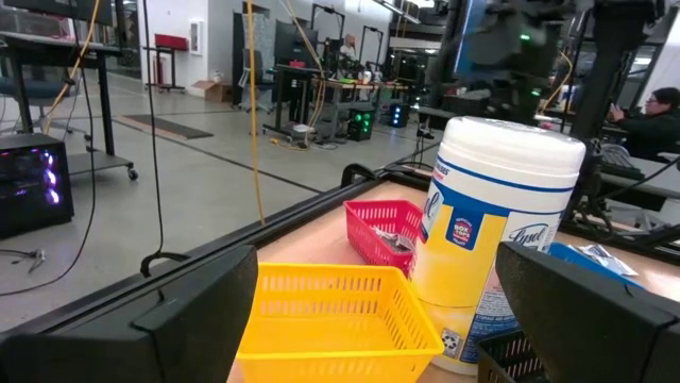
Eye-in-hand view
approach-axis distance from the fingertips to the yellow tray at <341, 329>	17 centimeters
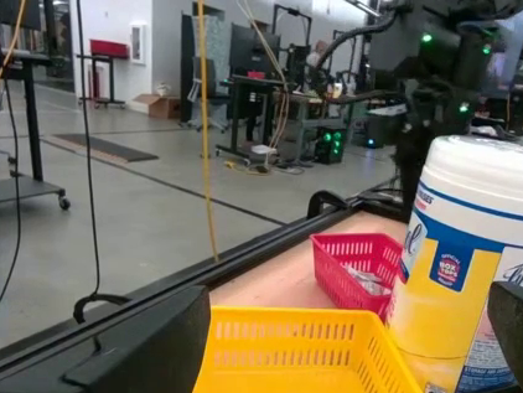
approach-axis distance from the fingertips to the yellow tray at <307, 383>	17 centimeters
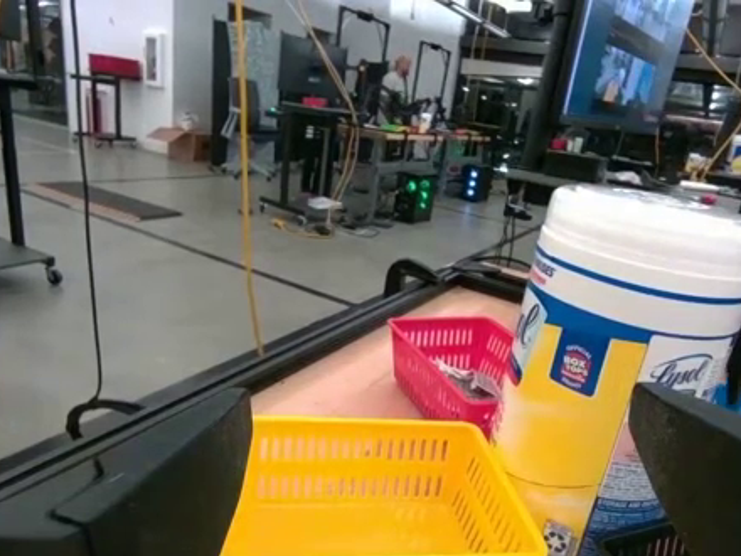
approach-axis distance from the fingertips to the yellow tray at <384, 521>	17 centimeters
